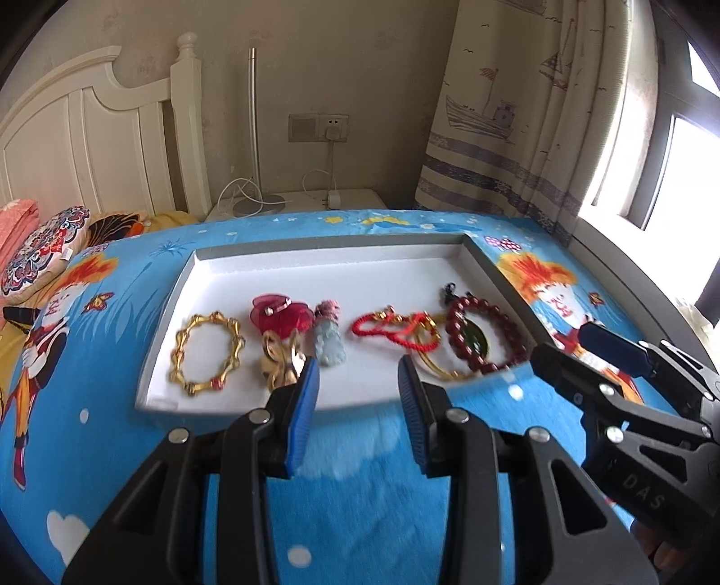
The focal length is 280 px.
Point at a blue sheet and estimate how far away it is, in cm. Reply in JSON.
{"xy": [358, 516], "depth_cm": 11.7}
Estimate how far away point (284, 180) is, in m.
0.798
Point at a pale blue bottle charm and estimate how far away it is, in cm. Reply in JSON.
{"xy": [326, 332], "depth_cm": 19.8}
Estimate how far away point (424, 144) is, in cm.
80.4
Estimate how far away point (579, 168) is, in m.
0.312
